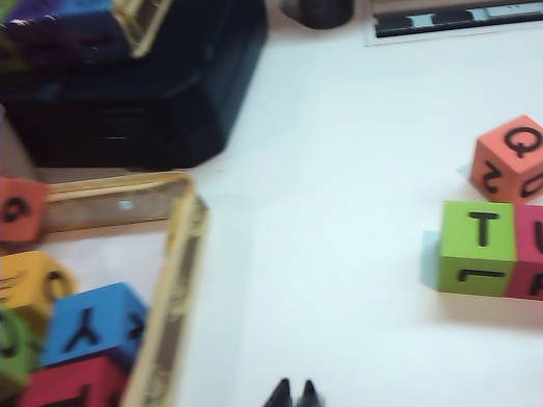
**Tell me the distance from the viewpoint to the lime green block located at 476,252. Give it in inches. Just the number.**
12.7

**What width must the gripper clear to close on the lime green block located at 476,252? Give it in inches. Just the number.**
1.9

